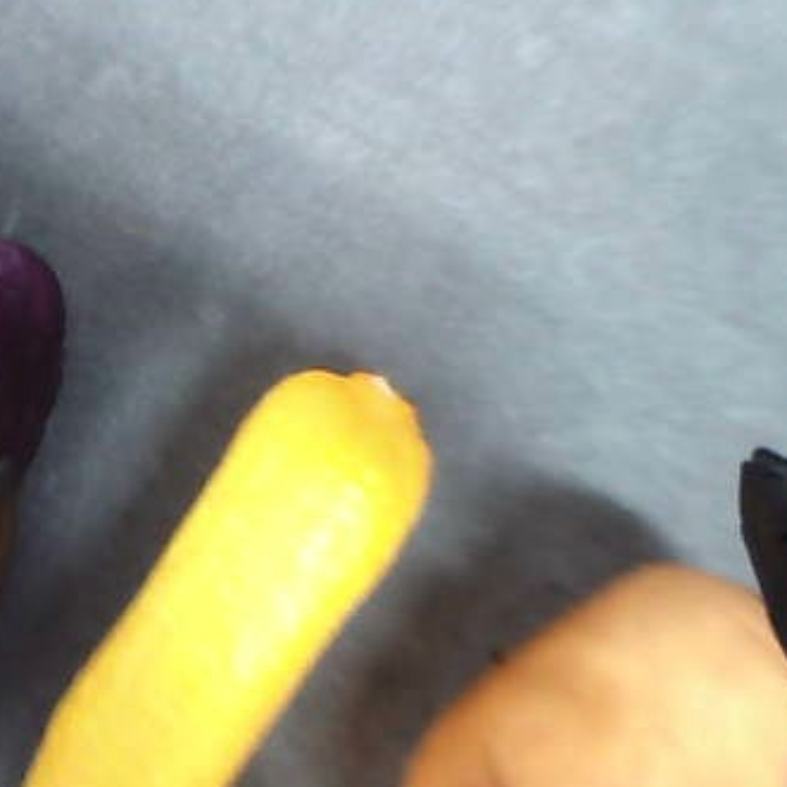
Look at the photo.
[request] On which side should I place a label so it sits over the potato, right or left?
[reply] right
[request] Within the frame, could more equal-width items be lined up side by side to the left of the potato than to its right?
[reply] yes
